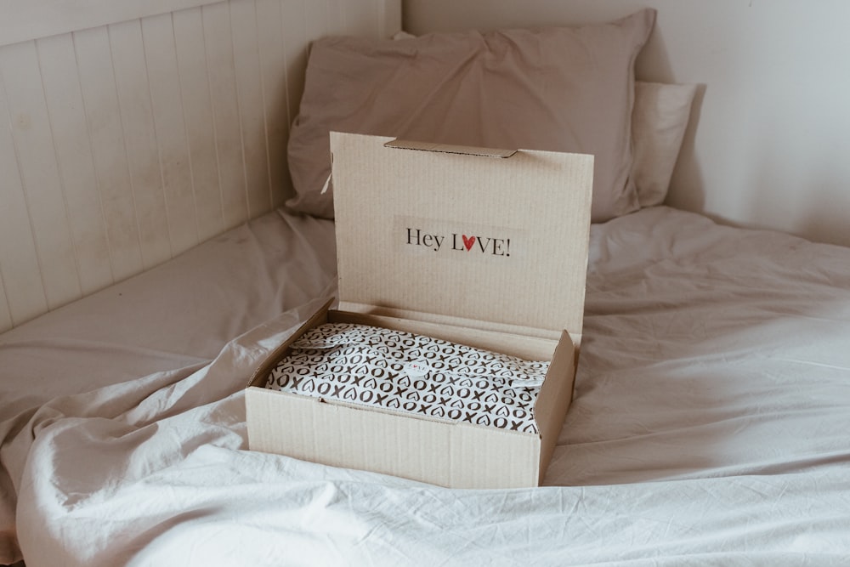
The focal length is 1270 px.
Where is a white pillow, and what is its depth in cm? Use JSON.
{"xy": [658, 136], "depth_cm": 227.8}
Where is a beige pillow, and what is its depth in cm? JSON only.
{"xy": [478, 99], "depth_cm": 218.8}
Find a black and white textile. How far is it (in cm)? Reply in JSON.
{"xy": [411, 374], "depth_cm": 152.5}
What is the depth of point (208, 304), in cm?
189.7
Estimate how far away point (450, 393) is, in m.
1.501
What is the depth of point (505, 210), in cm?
164.7
